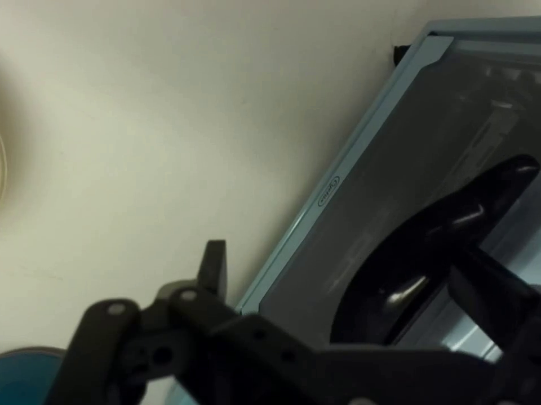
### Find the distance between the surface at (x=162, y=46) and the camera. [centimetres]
28.8 cm.

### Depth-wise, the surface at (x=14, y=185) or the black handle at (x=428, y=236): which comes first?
The black handle at (x=428, y=236).

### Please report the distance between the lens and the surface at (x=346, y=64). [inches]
12.6 in.

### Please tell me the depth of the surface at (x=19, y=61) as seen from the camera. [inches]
10.7 in.

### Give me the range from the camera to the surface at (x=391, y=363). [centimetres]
9.3 cm.

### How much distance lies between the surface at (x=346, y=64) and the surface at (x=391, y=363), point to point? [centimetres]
27.0 cm.

